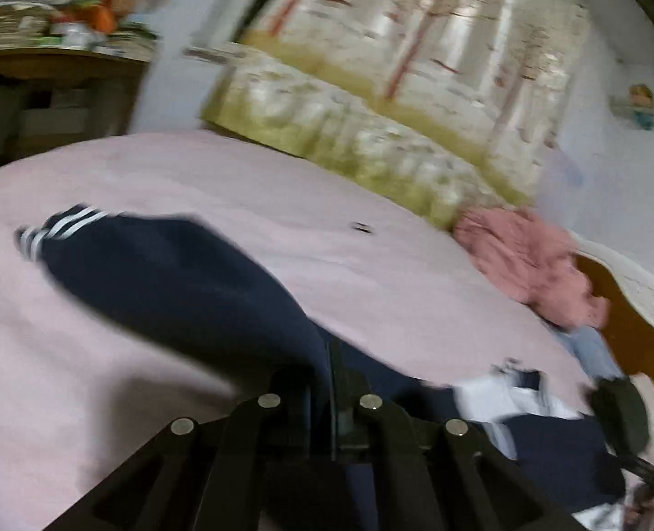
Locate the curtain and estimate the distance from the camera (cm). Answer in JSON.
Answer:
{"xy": [408, 62], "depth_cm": 87.7}

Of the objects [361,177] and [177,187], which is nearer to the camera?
[177,187]

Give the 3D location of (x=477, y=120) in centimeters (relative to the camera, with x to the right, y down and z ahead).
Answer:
(61.0, -58.5, 89.6)

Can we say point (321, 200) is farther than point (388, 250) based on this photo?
Yes

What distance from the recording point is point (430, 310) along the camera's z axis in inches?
16.17

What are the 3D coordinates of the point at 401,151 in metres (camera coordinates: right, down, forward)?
(0.303, -0.460, 1.031)

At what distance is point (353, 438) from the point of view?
62 mm

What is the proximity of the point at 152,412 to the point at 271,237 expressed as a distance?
0.279 metres

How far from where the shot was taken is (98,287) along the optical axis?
0.445 feet

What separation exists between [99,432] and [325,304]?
24.2 cm

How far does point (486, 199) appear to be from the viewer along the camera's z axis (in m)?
1.096

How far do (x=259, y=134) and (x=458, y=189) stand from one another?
2.654ft

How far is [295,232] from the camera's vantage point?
41.5 cm

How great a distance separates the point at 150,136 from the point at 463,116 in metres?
1.082

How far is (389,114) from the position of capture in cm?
97.4

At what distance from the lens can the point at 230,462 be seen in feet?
0.159

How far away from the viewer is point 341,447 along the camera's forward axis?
6.0 cm

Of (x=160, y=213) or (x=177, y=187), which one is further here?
(x=177, y=187)
